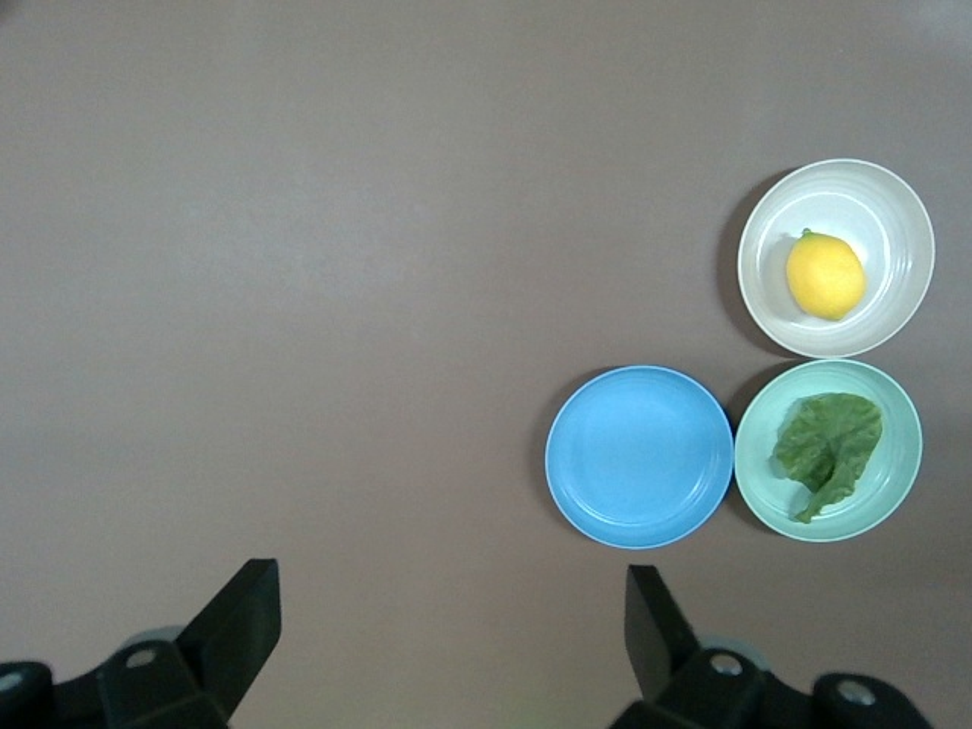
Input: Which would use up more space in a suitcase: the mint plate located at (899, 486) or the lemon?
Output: The mint plate
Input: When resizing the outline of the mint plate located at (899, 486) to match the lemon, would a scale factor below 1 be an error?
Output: No
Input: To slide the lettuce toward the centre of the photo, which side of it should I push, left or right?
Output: Right
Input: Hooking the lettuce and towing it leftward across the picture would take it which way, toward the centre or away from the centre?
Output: Toward the centre
